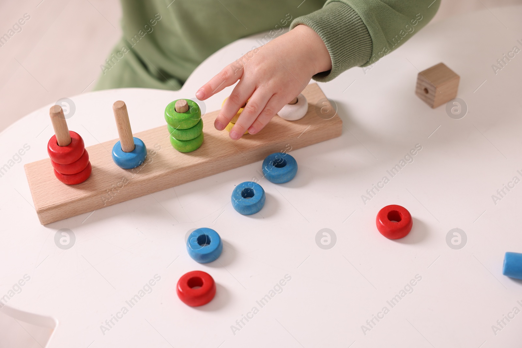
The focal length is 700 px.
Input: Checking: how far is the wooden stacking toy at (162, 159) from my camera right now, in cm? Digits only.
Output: 59.1
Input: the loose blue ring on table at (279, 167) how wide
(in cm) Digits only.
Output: 2.9
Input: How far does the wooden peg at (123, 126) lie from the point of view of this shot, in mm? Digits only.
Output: 561
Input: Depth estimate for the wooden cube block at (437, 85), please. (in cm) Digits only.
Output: 62.7
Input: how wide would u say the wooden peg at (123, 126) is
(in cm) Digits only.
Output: 1.0
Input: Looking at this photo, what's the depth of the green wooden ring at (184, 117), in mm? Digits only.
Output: 570
